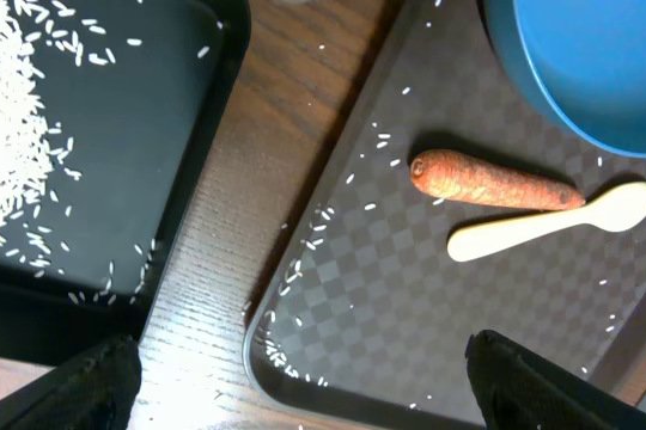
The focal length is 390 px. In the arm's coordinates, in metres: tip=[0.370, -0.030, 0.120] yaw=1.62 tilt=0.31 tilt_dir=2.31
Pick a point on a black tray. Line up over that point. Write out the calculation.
Black tray: pixel (391, 303)
Where the gripper would land: (243, 217)
Error right in the image ≈ 0.092 m
Error up in the image ≈ -0.061 m
Image right, in the arm's axes = (cos(yaw), sin(yaw)) = (cos(1.62), sin(1.62)) = (-0.049, 0.999)
Image up, in the arm's axes = (-sin(yaw), cos(yaw)) = (-0.999, -0.049)
Move = error right × image right + error up × image up = 0.092 × (-0.049, 0.999) + (-0.061) × (-0.999, -0.049) = (0.056, 0.095) m
New position = tip + move = (0.370, -0.030) + (0.056, 0.095) = (0.426, 0.065) m
Distance to move = √(0.056² + 0.095²) = 0.110 m
Lined up before the move (within 0.02 m)? 0.110 ≥ 0.02, so no
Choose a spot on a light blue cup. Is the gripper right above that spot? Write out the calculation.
Light blue cup: pixel (589, 51)
Where the gripper would land: (243, 217)
Error right in the image ≈ 0.205 m
Error up in the image ≈ 0.095 m
Image right, in the arm's axes = (cos(yaw), sin(yaw)) = (cos(1.62), sin(1.62)) = (-0.049, 0.999)
Image up, in the arm's axes = (-sin(yaw), cos(yaw)) = (-0.999, -0.049)
Move = error right × image right + error up × image up = 0.205 × (-0.049, 0.999) + 0.095 × (-0.999, -0.049) = (-0.105, 0.200) m
New position = tip + move = (0.370, -0.030) + (-0.105, 0.200) = (0.265, 0.170) m
Distance to move = √((-0.105)² + 0.200²) = 0.226 m
Lined up (within 0.02 m)? 0.226 ≥ 0.02, so no
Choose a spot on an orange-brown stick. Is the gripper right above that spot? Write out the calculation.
Orange-brown stick: pixel (450, 174)
Where the gripper would land: (243, 217)
Error right in the image ≈ 0.104 m
Error up in the image ≈ 0.027 m
Image right, in the arm's axes = (cos(yaw), sin(yaw)) = (cos(1.62), sin(1.62)) = (-0.049, 0.999)
Image up, in the arm's axes = (-sin(yaw), cos(yaw)) = (-0.999, -0.049)
Move = error right × image right + error up × image up = 0.104 × (-0.049, 0.999) + 0.027 × (-0.999, -0.049) = (-0.032, 0.103) m
New position = tip + move = (0.370, -0.030) + (-0.032, 0.103) = (0.338, 0.073) m
Distance to move = √((-0.032)² + 0.103²) = 0.108 m
Lined up (within 0.02 m)? 0.108 ≥ 0.02, so no
